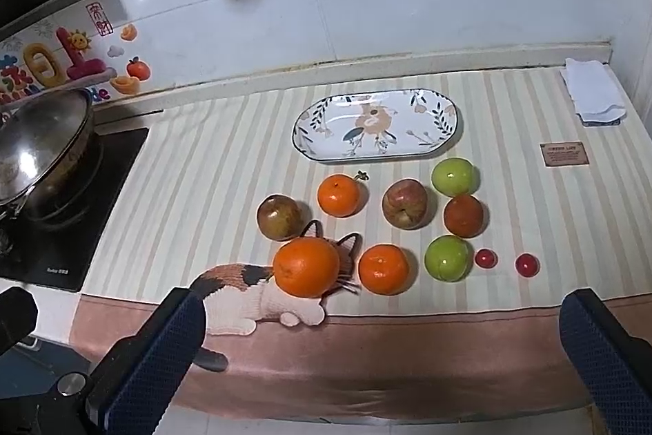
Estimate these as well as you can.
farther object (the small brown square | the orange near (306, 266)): the small brown square
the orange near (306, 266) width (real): 82 mm
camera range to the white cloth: 672 mm
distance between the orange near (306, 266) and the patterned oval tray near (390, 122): 306 mm
